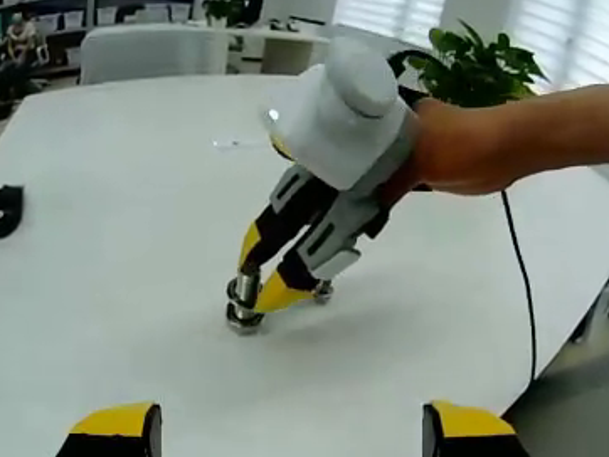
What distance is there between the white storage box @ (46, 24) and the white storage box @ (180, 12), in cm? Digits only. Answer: 169.0
